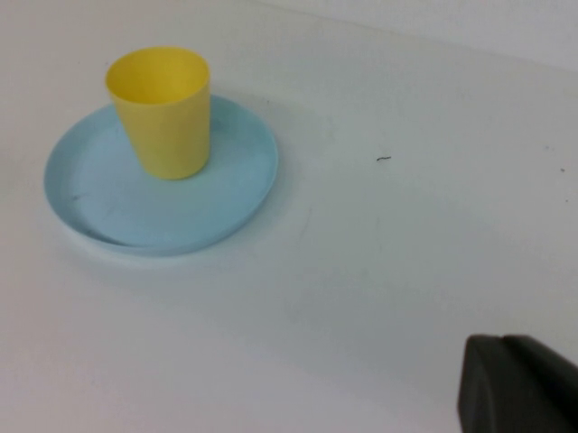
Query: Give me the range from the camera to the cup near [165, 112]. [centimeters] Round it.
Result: The cup near [165, 112] sits about 39cm away.
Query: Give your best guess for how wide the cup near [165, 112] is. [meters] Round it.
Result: Something like 0.07m.
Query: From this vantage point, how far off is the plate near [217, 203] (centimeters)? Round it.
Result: 44cm, roughly.
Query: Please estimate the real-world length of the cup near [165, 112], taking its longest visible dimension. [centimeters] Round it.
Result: I'd put the cup near [165, 112] at 10cm.
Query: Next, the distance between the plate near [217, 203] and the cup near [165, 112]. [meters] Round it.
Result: Straight line: 0.09m.
